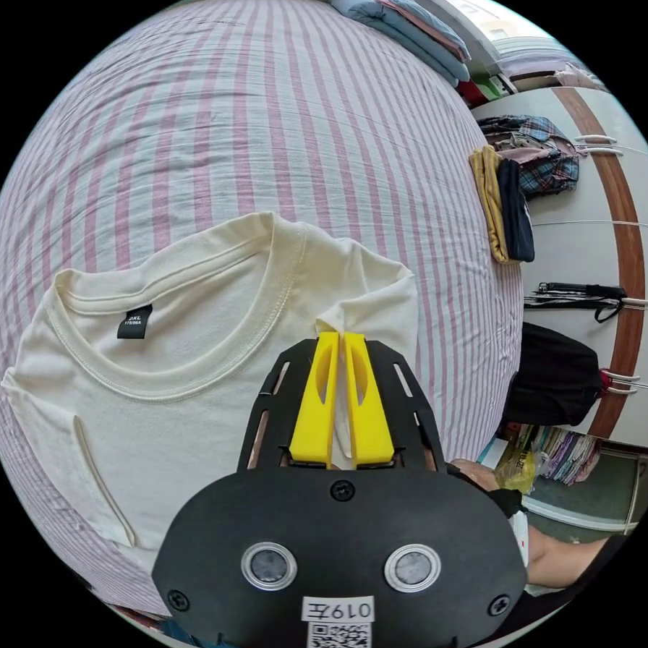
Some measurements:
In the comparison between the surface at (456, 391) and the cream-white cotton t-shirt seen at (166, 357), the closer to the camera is the cream-white cotton t-shirt seen at (166, 357).
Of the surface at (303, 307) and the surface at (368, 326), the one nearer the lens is the surface at (303, 307).
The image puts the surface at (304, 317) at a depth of 0.192 m.
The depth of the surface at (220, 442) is 0.162 m.
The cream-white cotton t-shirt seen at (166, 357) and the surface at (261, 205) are 0.158 m apart.
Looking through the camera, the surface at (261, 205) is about 0.170 m away.
